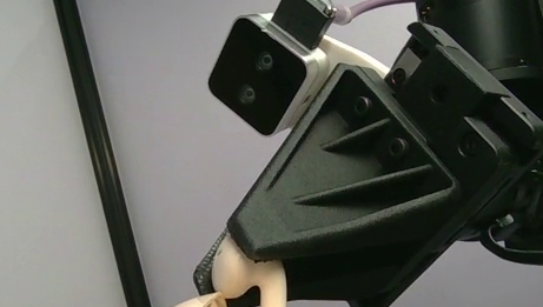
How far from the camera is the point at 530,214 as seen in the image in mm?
221

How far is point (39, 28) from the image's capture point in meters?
0.89

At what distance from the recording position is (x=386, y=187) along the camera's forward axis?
15.5 centimetres

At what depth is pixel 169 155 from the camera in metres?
0.85

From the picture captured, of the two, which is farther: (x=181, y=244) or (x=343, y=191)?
(x=181, y=244)

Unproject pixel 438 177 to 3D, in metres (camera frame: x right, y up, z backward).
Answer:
(0.052, -0.007, -0.158)

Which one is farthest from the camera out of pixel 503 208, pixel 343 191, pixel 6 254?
pixel 6 254

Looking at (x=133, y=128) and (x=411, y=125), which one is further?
(x=133, y=128)

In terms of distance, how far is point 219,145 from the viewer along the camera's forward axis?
0.81m

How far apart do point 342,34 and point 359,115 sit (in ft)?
1.83

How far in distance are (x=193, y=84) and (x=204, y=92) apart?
0.03 metres

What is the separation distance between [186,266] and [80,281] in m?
0.17

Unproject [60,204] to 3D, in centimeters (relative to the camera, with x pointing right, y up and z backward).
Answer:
(-33.1, -8.0, -81.0)

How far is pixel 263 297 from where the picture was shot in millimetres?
124

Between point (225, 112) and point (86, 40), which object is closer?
point (225, 112)

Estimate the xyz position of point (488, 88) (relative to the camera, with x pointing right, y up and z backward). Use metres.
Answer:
(0.069, 0.021, -0.164)

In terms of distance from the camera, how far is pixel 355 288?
17.0 centimetres

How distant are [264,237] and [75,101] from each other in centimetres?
86.1

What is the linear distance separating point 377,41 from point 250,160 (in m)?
0.25

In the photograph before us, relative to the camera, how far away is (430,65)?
0.574 feet

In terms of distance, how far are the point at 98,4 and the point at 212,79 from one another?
772mm

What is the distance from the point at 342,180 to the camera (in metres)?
0.15

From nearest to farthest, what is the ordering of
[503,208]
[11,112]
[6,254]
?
[503,208] → [6,254] → [11,112]
